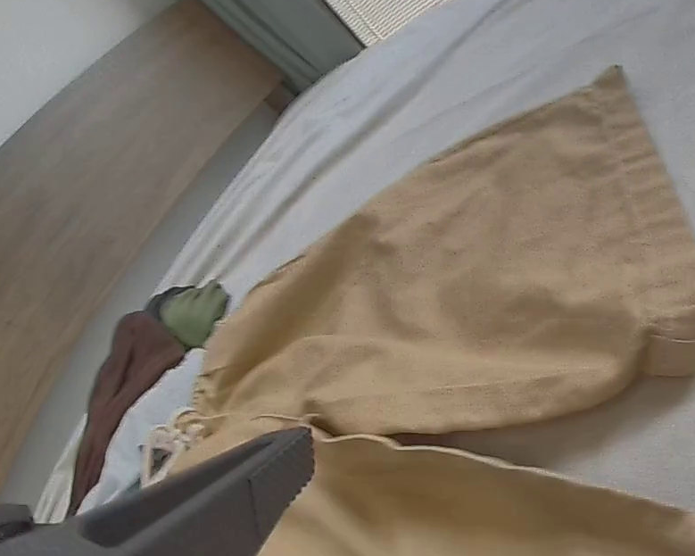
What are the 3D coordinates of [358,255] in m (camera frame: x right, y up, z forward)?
(0.008, 0.017, 0.368)

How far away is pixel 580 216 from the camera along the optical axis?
0.682 ft

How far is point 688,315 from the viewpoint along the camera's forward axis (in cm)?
13.0

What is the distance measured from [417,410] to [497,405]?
0.038 meters

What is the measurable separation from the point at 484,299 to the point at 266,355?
0.734ft

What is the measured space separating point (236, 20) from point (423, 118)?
3.483 feet

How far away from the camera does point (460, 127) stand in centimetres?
39.7

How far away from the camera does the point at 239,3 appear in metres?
1.236

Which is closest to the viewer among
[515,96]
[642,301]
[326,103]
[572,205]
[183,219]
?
[642,301]

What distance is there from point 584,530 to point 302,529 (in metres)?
0.165

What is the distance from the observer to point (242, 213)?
34.45 inches

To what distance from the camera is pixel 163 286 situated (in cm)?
100.3

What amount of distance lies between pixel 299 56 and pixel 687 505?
141.6 centimetres

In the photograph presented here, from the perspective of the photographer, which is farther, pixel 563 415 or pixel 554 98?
pixel 554 98

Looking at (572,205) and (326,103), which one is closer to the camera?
(572,205)

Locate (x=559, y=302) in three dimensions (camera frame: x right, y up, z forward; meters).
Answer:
(0.089, -0.013, 0.183)

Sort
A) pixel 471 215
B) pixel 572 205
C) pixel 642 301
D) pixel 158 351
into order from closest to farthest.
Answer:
1. pixel 642 301
2. pixel 572 205
3. pixel 471 215
4. pixel 158 351

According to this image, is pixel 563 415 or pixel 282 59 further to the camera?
pixel 282 59

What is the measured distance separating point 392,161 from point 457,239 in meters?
0.218

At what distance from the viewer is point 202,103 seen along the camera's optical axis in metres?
1.268

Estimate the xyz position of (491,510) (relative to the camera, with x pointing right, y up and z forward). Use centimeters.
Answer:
(4.7, -8.8, 16.0)

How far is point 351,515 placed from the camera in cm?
22.6

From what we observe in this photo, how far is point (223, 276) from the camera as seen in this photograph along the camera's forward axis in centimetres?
71.9
